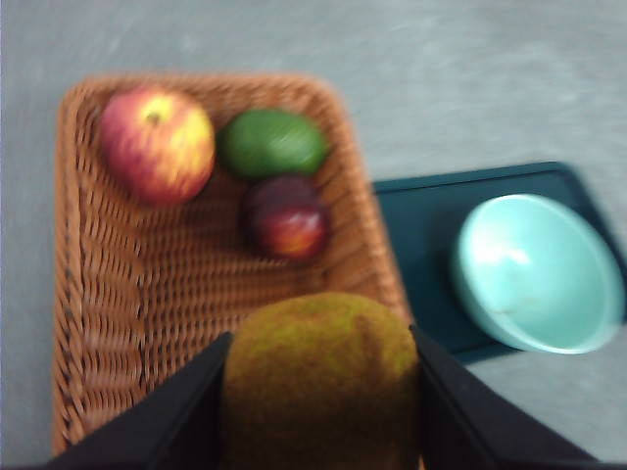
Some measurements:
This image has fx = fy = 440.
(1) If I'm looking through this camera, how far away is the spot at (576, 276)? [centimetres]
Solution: Approx. 35.8 cm.
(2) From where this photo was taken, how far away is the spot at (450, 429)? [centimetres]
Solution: Approx. 8.4 cm.
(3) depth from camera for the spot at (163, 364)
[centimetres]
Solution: Approx. 28.5 cm.
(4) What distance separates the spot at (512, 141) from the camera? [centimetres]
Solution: Approx. 46.1 cm.
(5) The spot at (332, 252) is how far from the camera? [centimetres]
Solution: Approx. 32.7 cm.
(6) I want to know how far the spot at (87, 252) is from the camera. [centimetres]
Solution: Approx. 25.9 cm.
